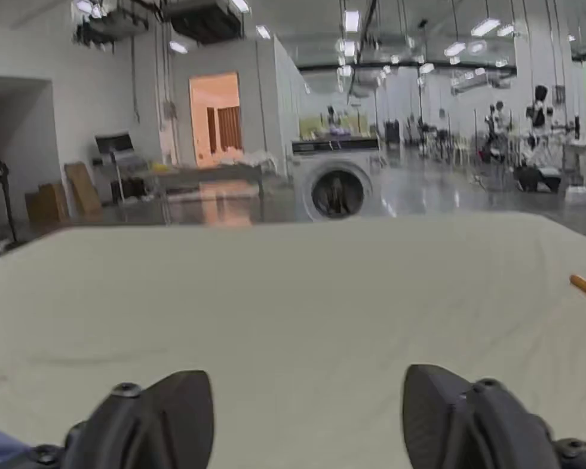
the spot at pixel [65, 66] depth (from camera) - 463.2 centimetres
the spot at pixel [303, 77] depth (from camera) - 817.1 centimetres
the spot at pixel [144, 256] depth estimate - 95.5 centimetres
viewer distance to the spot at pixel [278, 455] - 30.2 centimetres
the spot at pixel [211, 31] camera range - 583.0 centimetres
